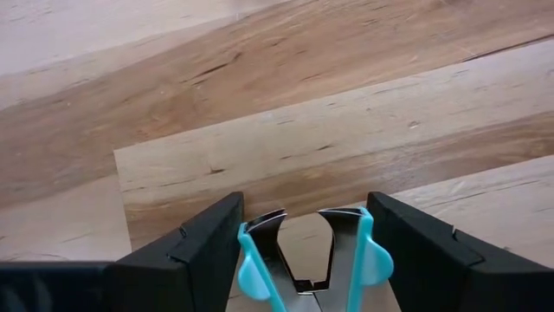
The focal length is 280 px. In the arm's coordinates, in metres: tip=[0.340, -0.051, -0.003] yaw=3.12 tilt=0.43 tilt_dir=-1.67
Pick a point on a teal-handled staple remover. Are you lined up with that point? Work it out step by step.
Teal-handled staple remover: pixel (346, 259)
Where the gripper would land: (305, 207)
Offset right in the image ≈ 0.009 m
Offset up in the image ≈ -0.013 m
Image right, in the arm's axes = (cos(yaw), sin(yaw)) = (cos(3.12), sin(3.12)) = (-1.000, 0.022)
Image up, in the arm's axes = (-sin(yaw), cos(yaw)) = (-0.022, -1.000)
Move = offset right × image right + offset up × image up = 0.009 × (-1.000, 0.022) + (-0.013) × (-0.022, -1.000) = (-0.009, 0.013) m
New position = tip + move = (0.340, -0.051) + (-0.009, 0.013) = (0.331, -0.038) m
Distance to move = √((-0.009)² + 0.013²) = 0.016 m
Lined up (within 0.02 m)? 0.016 < 0.02, so yes
